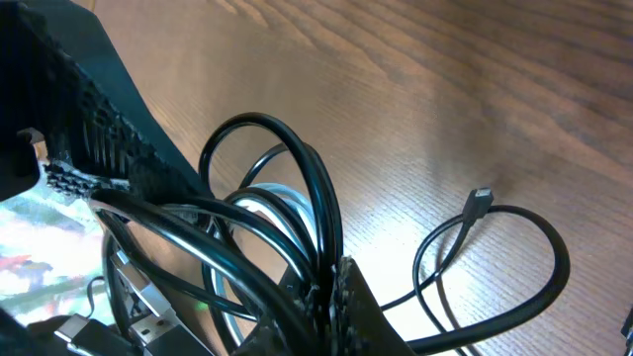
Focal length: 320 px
Query: Give the depth of the spot at pixel [506, 124] relative to the camera.
Result: 0.217 m.
Query: Give the depth of the spot at pixel [551, 317] relative to the camera.
Result: 0.201 m.
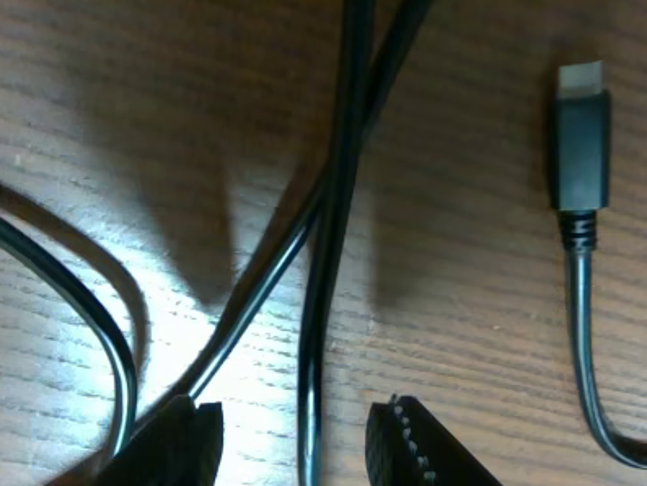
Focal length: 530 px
Query: Give the depth of the spot at pixel [434, 377] relative to the camera.
Result: 0.125 m.
Query: Give the depth of the spot at pixel [144, 362] relative to the camera.
Result: 0.114 m.
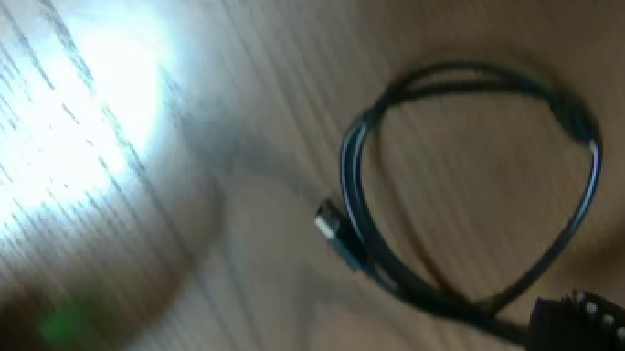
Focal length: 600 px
Query: Give the depth of the spot at pixel [306, 309] relative to the camera.
Result: 0.315 m.
Query: Give the depth of the spot at pixel [35, 238] relative to the camera.
Result: 0.301 m.
